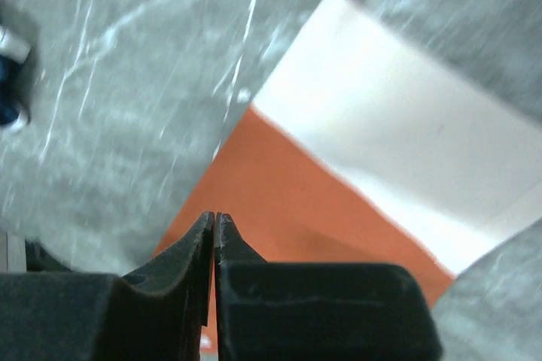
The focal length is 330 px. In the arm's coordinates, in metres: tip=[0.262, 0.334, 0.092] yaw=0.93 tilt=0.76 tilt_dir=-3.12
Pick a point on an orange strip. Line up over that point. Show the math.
Orange strip: at (306, 219)
Spot straight below the gripper: (279, 178)
Error right in the picture: about 0.018 m
Error up in the picture: about -0.025 m
Picture right, in the arm's axes = (cos(yaw), sin(yaw)) = (cos(0.93), sin(0.93)) = (0.598, 0.802)
Picture up, in the arm's axes = (-sin(yaw), cos(yaw)) = (-0.802, 0.598)
Move = error right * picture right + error up * picture up = 0.018 * (0.598, 0.802) + (-0.025) * (-0.802, 0.598) = (0.031, -0.001) m
Goal = tip + move = (0.262, 0.334) + (0.031, -0.001) = (0.293, 0.333) m
Length of the move = sqrt(0.031^2 + (-0.001)^2) = 0.031 m
Already lined up (within 0.02 m)? 0.031 >= 0.02, so no
